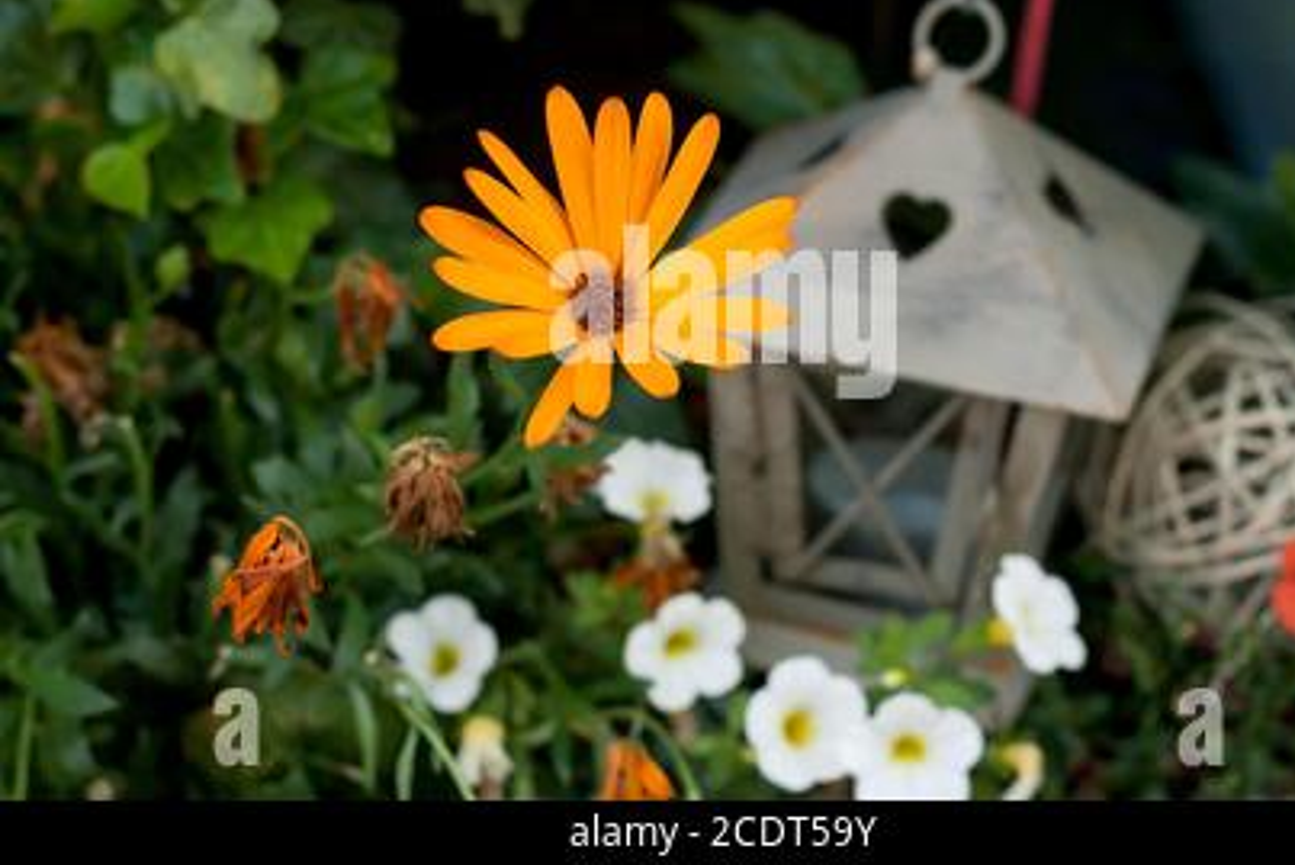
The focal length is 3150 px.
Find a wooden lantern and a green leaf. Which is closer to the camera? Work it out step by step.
Wooden lantern: pixel (968, 361), depth ≈ 84.2 cm
Green leaf: pixel (766, 65), depth ≈ 101.4 cm
Depths: 84.2 < 101.4
Answer: wooden lantern
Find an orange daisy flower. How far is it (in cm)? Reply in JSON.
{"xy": [605, 258], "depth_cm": 65.1}
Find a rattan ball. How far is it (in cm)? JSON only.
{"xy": [1241, 458], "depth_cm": 99.8}
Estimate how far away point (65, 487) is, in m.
0.892
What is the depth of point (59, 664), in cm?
85.3
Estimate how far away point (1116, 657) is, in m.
0.972
